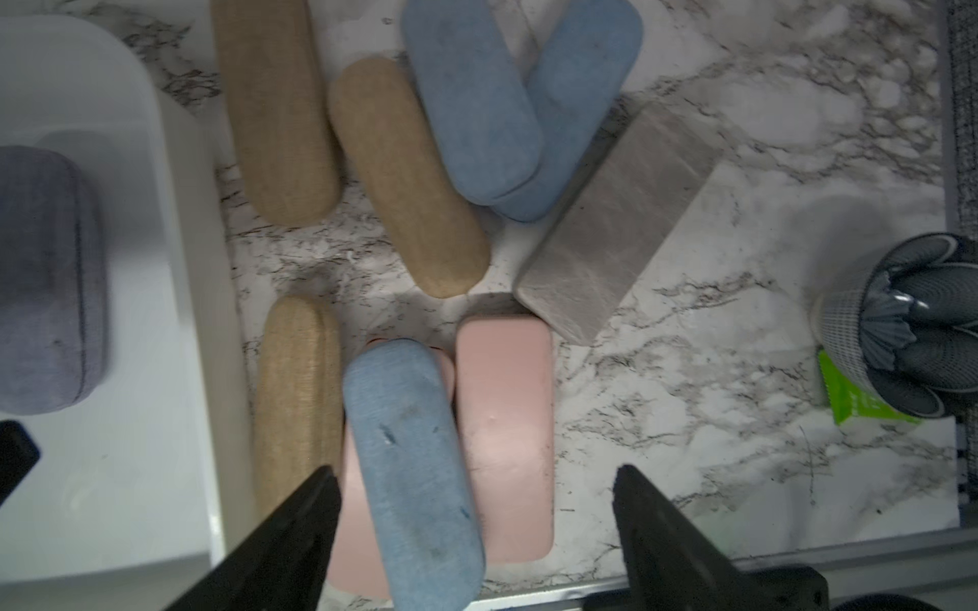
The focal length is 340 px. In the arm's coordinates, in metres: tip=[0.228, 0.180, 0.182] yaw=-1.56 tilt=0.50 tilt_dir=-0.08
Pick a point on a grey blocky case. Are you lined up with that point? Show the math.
Grey blocky case: at (614, 222)
Spot straight below the gripper: (470, 382)
Gap right in the image ≈ 0.100 m
Gap up in the image ≈ 0.105 m
Image right, in the arm's axes = (cos(yaw), sin(yaw)) = (cos(-1.56), sin(-1.56)) = (0.011, -1.000)
Image up, in the arm's axes = (-sin(yaw), cos(yaw)) = (1.000, 0.011)
Move = gap right × image right + gap up × image up = 0.100 × (0.011, -1.000) + 0.105 × (1.000, 0.011) = (0.106, -0.099) m
Target = tip + move = (0.228, 0.180) + (0.106, -0.099) = (0.334, 0.081) m
Distance to move = √(0.106² + (-0.099)²) = 0.145 m
Lined up (within 0.02 m)? 0.145 ≥ 0.02, so no
